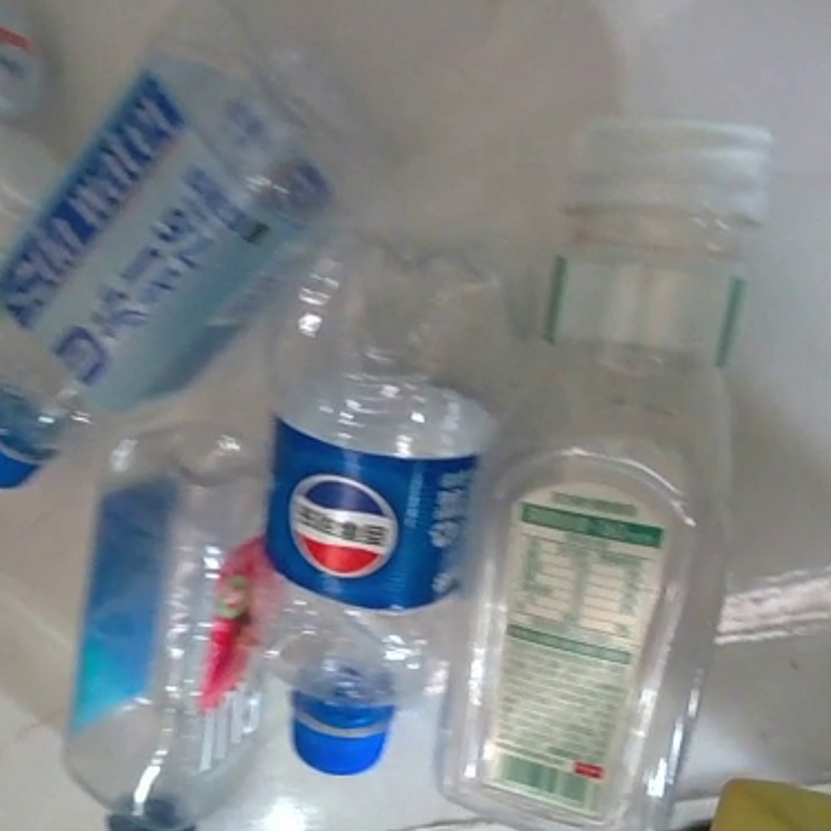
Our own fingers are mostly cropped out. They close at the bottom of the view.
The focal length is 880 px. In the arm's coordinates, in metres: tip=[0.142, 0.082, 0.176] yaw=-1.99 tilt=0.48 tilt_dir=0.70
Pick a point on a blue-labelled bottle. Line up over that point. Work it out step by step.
Blue-labelled bottle: pixel (389, 347)
Where the gripper would land: (536, 548)
Offset right in the image ≈ -0.036 m
Offset up in the image ≈ 0.041 m
Image right, in the arm's axes = (cos(yaw), sin(yaw)) = (cos(-1.99), sin(-1.99)) = (-0.407, -0.913)
Image up, in the arm's axes = (-sin(yaw), cos(yaw)) = (0.913, -0.407)
Move = offset right × image right + offset up × image up = -0.036 × (-0.407, -0.913) + 0.041 × (0.913, -0.407) = (0.052, 0.016) m
Goal = tip + move = (0.142, 0.082) + (0.052, 0.016) = (0.194, 0.098) m
Distance to move = √(0.052² + 0.016²) = 0.054 m
Lined up before moving (within 0.02 m)? 0.054 ≥ 0.02, so no
